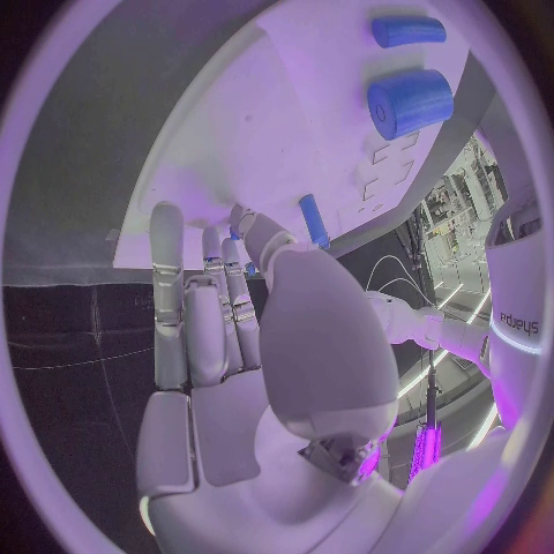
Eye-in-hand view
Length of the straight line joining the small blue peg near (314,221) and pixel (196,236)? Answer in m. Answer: 0.128 metres
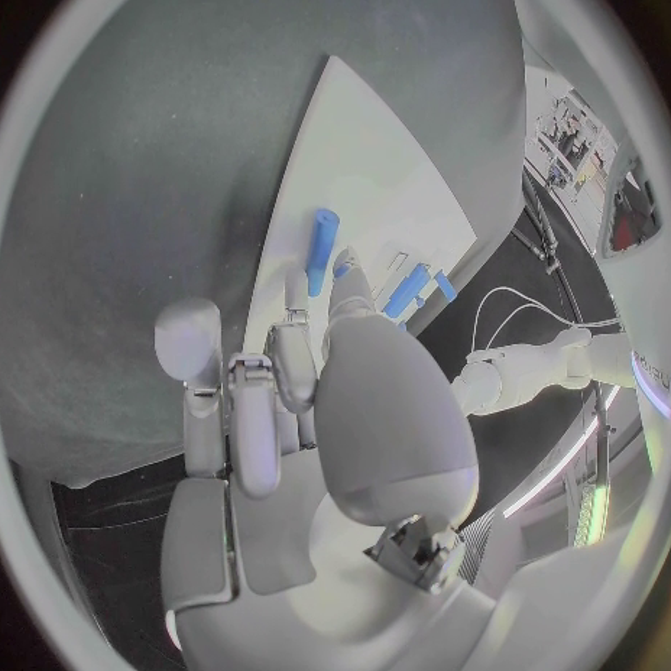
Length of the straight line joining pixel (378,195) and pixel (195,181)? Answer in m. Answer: 0.107 metres
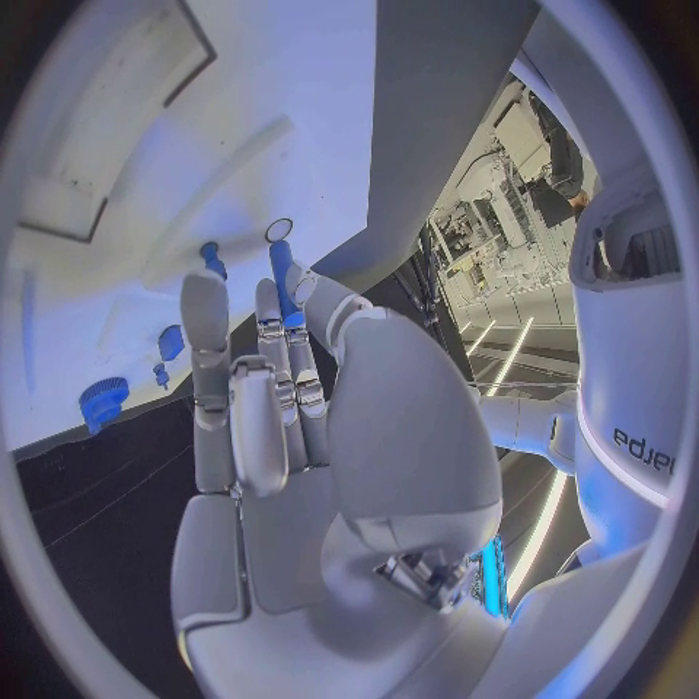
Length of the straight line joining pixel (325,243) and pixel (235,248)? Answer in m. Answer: 0.108 metres
